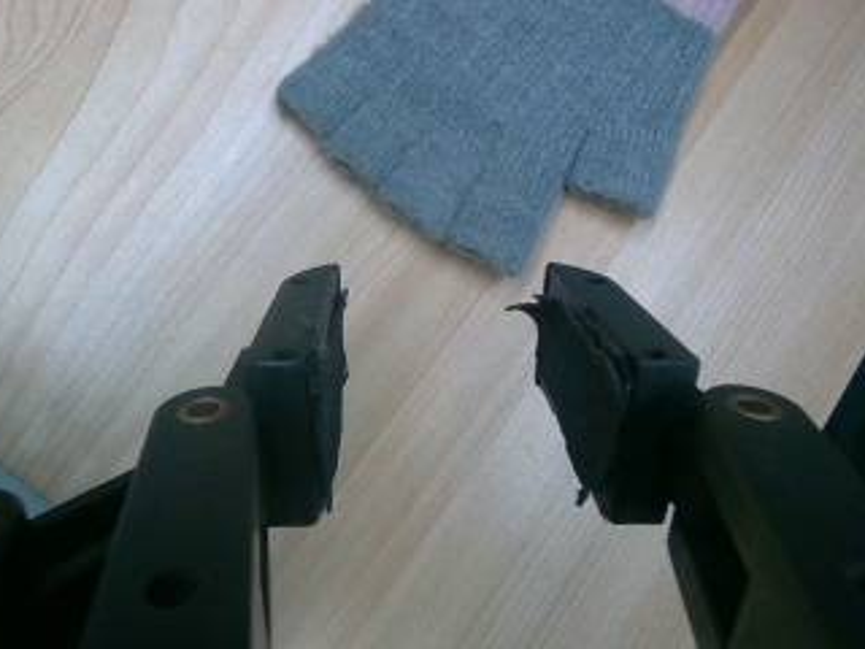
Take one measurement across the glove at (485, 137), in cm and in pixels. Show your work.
Physical size ≈ 11.3 cm
Opposite edges: (314, 137), (679, 137)
Size in pixels = 679 - 314 = 365 px
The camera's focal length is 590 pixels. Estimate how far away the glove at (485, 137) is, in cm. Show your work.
Depth = focal length * physical size / size in pixels = 590 * 11.3 / 365 = 18.3 cm
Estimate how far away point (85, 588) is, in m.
0.066
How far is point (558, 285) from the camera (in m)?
0.102
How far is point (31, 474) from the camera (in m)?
0.161
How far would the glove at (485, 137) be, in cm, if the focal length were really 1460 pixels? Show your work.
Depth = focal length * physical size / size in pixels = 1460 * 11.3 / 365 = 45.2 cm
